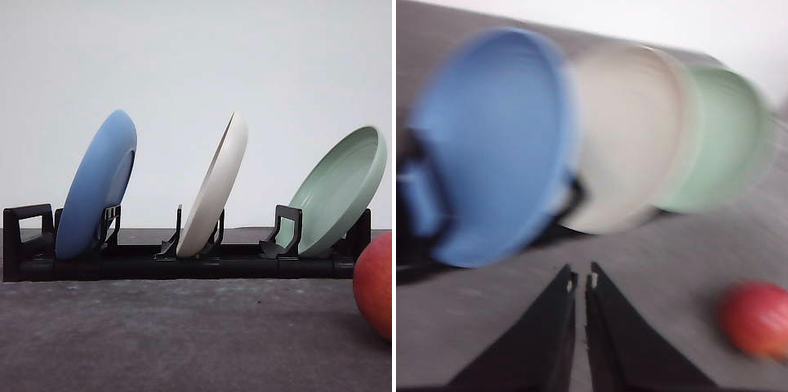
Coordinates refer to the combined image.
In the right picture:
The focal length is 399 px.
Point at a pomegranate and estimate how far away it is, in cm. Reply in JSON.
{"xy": [763, 319], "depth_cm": 40.5}
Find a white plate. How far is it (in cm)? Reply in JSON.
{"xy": [626, 137], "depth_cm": 43.5}
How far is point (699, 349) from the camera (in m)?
0.419
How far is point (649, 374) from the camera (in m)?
0.063
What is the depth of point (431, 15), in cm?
63.5
